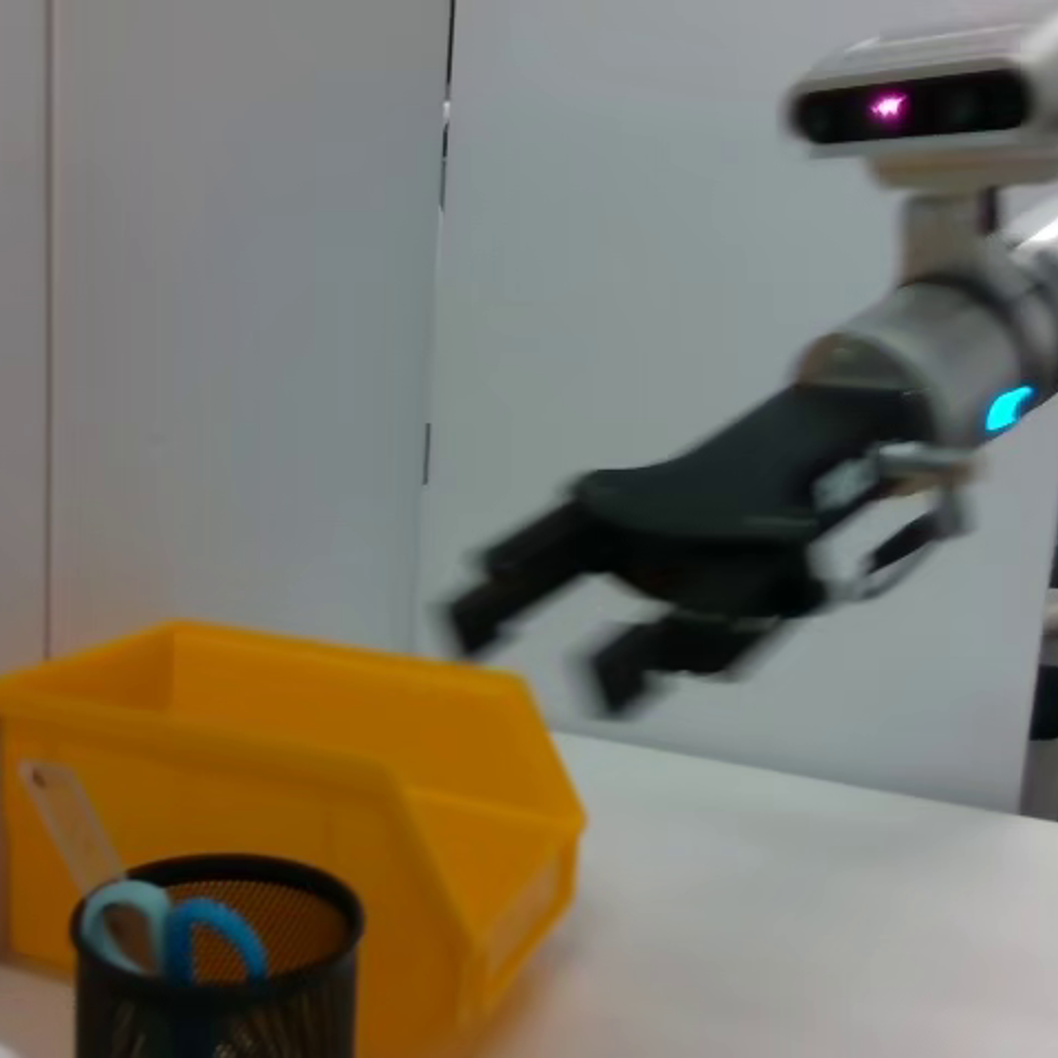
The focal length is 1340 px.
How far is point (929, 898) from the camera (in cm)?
68.5
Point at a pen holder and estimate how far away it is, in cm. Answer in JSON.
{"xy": [307, 915], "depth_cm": 41.7}
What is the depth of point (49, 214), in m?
0.546
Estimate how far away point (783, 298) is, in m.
0.837
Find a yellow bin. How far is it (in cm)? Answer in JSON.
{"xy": [320, 717], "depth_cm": 62.4}
